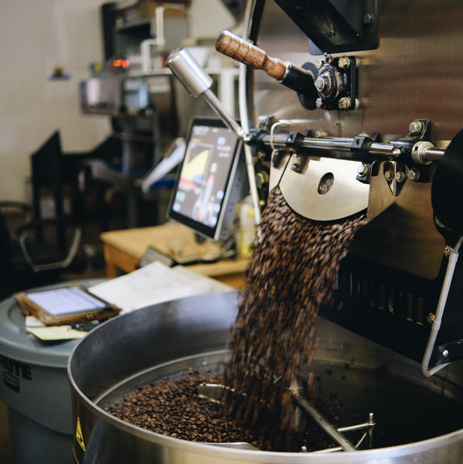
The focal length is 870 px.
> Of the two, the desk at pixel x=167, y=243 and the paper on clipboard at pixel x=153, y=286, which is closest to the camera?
the paper on clipboard
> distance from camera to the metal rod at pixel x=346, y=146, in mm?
1346 millimeters
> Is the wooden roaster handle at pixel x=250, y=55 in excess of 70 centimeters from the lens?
yes
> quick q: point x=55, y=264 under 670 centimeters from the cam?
yes
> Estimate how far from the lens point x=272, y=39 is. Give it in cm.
156.7 centimeters
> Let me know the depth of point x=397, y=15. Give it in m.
1.298 meters
